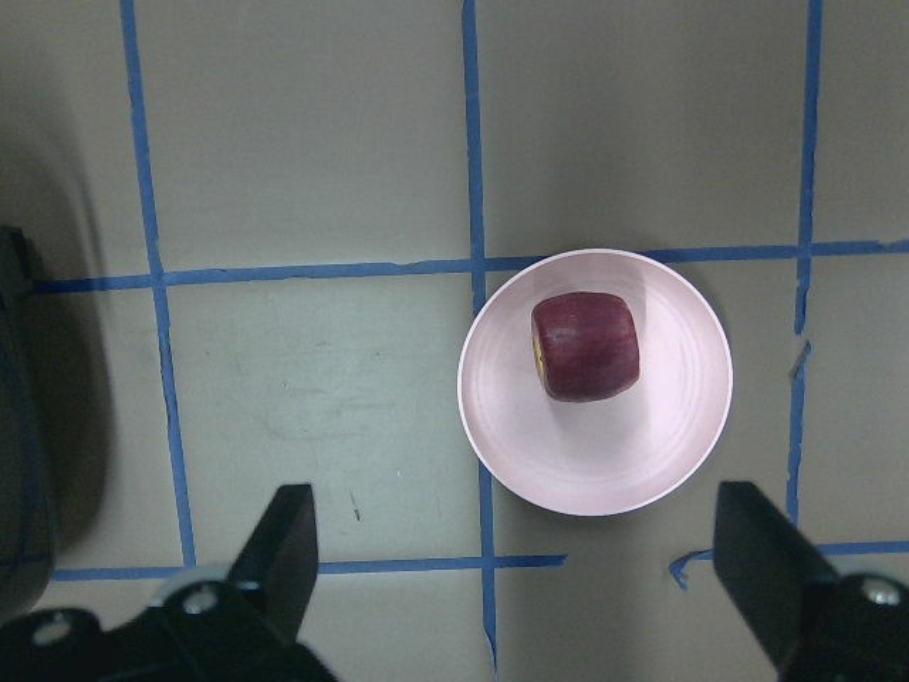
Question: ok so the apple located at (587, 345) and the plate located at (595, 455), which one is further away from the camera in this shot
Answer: The plate.

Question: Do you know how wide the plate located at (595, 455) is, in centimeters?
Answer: About 19.3 cm.

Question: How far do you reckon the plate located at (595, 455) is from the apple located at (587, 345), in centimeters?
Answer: About 12.9 cm.

